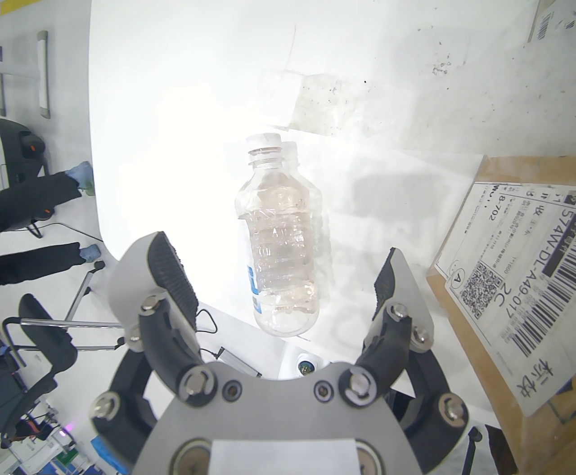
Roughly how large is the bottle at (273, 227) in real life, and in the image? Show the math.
True size ≈ 17.7 cm
Edge pixels: (266, 133), (283, 336)
Apparent size = √((283 − 266)² + (336 − 133)²) = 204 px
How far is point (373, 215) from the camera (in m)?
0.20
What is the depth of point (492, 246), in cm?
11.9
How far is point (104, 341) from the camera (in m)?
1.69
